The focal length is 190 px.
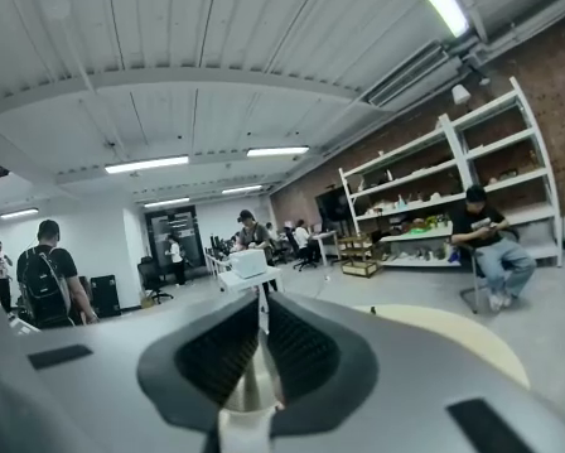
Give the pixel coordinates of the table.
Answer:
[462,333]

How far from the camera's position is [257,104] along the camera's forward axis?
217.3 cm

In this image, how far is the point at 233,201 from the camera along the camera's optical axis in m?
5.39

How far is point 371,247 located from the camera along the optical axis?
10.562 ft

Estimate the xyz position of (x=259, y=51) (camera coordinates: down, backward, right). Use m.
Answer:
(-1.630, -1.331, -0.183)

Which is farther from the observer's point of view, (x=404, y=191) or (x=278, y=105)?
(x=404, y=191)

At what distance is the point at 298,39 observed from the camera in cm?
128.8

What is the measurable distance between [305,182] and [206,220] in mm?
3018

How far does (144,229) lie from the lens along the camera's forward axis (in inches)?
177.81

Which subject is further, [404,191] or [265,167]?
[265,167]

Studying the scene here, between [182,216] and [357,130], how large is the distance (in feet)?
16.18

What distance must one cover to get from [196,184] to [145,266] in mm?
2424

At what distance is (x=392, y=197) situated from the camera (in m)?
3.16

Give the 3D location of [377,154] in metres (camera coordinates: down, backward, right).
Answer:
(-1.306, -3.285, 1.830)

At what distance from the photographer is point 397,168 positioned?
9.788 feet

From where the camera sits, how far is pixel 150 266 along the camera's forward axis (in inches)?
155.07

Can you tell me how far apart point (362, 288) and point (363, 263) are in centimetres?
69.7

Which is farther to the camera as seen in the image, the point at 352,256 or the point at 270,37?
the point at 352,256
